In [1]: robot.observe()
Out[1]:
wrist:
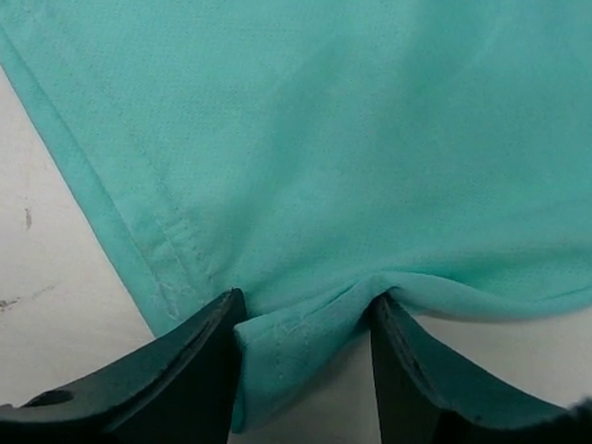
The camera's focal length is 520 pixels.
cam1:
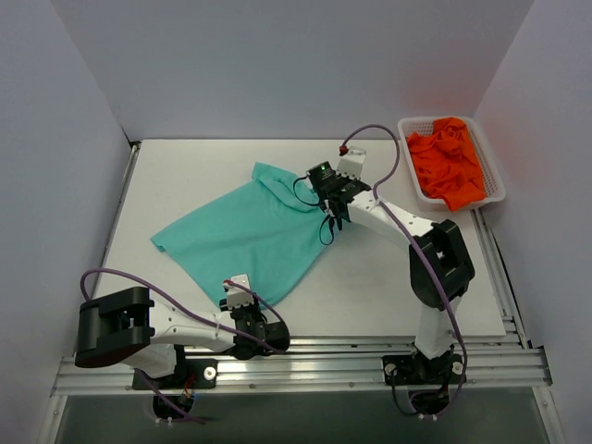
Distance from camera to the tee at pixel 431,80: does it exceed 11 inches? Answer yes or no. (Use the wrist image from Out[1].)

no

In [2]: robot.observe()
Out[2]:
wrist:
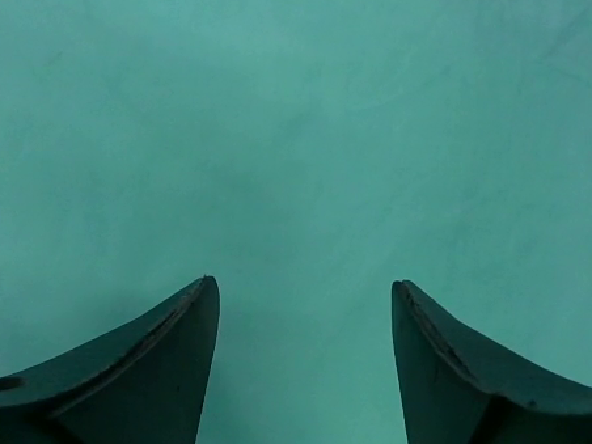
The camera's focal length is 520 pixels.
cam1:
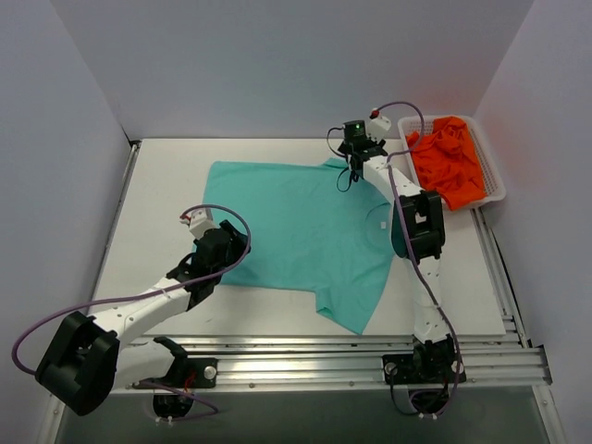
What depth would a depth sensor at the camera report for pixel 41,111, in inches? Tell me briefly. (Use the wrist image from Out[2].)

Somewhere near 8.0 inches.

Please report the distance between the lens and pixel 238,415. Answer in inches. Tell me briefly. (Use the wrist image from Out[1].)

5.8 inches.

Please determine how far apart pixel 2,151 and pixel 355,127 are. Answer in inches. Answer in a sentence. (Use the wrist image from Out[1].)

I'd say 4.2 inches.

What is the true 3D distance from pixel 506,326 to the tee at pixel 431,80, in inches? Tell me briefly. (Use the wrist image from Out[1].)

Just about 3.0 inches.

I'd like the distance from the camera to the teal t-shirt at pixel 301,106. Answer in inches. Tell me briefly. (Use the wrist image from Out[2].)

Depth: 10.1 inches.

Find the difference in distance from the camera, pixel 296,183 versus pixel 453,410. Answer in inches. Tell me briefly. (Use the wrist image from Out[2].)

6.9 inches, approximately.

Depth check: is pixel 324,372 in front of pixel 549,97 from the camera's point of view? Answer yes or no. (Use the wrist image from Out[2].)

yes

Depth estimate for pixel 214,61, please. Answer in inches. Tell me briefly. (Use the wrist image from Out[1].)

Looks like 6.1 inches.

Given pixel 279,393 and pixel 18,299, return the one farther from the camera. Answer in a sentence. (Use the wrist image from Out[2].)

Pixel 279,393 is the more distant one.

